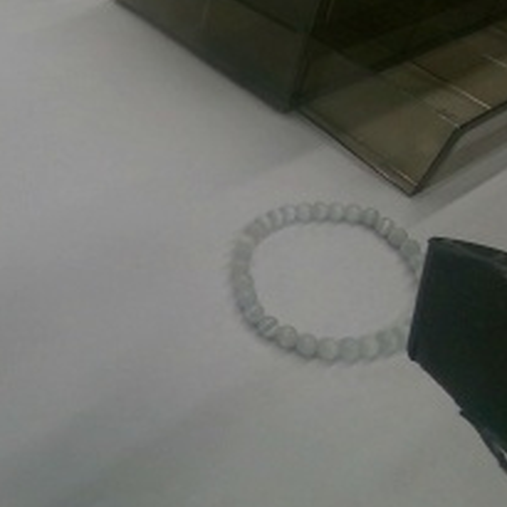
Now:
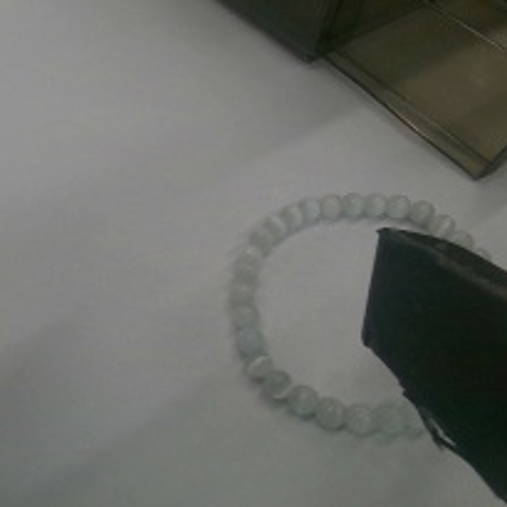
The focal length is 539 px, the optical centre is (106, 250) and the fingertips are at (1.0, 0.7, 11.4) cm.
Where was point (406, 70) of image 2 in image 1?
[359, 120]
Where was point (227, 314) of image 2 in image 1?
[227, 284]
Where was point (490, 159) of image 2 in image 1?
[419, 181]
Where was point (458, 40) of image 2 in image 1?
[398, 101]
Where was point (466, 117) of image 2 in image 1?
[402, 153]
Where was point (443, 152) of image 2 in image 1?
[386, 177]
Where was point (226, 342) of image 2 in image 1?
[230, 300]
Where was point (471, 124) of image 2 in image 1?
[405, 158]
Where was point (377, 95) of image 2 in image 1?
[337, 137]
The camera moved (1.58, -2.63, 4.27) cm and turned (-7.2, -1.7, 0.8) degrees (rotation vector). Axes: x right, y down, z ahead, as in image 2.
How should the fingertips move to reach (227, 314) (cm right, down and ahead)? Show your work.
In image 1: (227, 284)
Lens distortion: small
With the camera's turn undone = (227, 284) rotated by (7.2, 1.7, -0.8) degrees = (244, 214)
Disparity in y = 214 - 314 = -100 px
Pixels from centre = 214 - 250 = -36 px
Depth = (focal length · move down - pixels from centre · move ahead) / disparity = (539 · (-2.63) - (-36) · 4.27) / (-100) = (-1417.57 - (-153.72)) / (-100) = -1263.85 / (-100) = 12.6 cm
Right of the camera = (x - centre x) · depth / focal length = (227 - 106) · 12.6 / 539 = 2.8 cm
Down from the camera = (y - centre y) · depth / focal length = (314 - 250) · 12.6 / 539 = 1.5 cm
From the fingertips = (right, down, depth) - fingertips = (2.8, 1.5, 12.6) - (1.0, 0.7, 11.4) = (1.8, 0.8, 1.2) cm
Between the fingers? maybe
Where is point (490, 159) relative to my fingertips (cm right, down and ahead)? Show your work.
In image 1: (419, 181)
Lens distortion: small
With the camera's turn undone = (419, 181) rotated by (7.2, 1.7, -0.8) degrees = (448, 104)
Disparity in y = 104 - 159 = -55 px
Pixels from centre = 104 - 250 = -146 px
Depth = (focal length · move down - pixels from centre · move ahead) / disparity = (539 · (-2.63) - (-146) · 4.27) / (-55) = (-1417.57 - (-623.42)) / (-55) = -794.15 / (-55) = 14.4 cm
Right of the camera ≈ 10.4 cm
Down from the camera ≈ -2.5 cm
From the fingertips = (right, down, depth) - fingertips = (10.4, -2.5, 14.4) - (1.0, 0.7, 11.4) = (9.4, -3.2, 3.0) cm
Between the fingers? no
